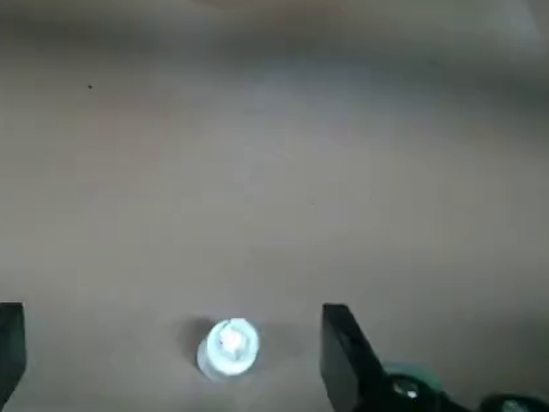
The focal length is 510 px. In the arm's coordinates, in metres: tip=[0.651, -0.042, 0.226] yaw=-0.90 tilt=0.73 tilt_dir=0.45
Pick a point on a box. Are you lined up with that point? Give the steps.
Box: at (228, 348)
Where the gripper would land if it went straight down: (134, 400)
Gap right in the picture: about 0.055 m
Gap up in the picture: about 0.026 m
Picture right, in the arm's axes = (cos(yaw), sin(yaw)) = (cos(-0.90), sin(-0.90)) = (0.622, -0.783)
Picture up, in the arm's axes = (-sin(yaw), cos(yaw)) = (0.783, 0.622)
Move = gap right * picture right + gap up * picture up = 0.055 * (0.622, -0.783) + 0.026 * (0.783, 0.622) = (0.055, -0.027) m
Goal = tip + move = (0.651, -0.042) + (0.055, -0.027) = (0.706, -0.069) m
Length of the move = sqrt(0.055^2 + (-0.027)^2) = 0.061 m
Lined up (within 0.02 m)? 0.061 >= 0.02, so no
